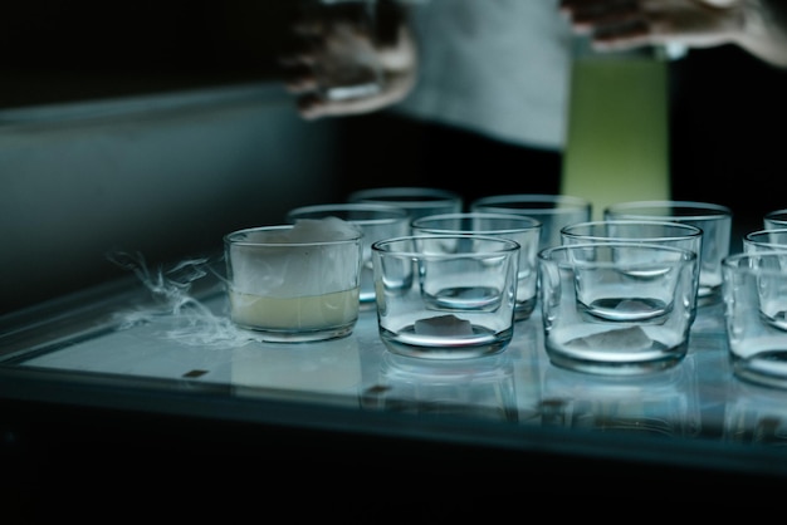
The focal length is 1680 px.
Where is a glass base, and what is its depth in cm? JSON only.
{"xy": [616, 361], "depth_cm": 89.2}
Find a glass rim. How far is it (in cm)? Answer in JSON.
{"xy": [614, 244], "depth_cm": 93.0}
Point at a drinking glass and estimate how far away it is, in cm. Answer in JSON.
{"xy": [617, 305], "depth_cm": 96.5}
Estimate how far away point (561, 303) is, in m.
0.919
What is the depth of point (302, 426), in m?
0.841
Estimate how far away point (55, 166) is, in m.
1.199
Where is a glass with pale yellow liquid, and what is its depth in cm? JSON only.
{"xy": [296, 279], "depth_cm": 96.6}
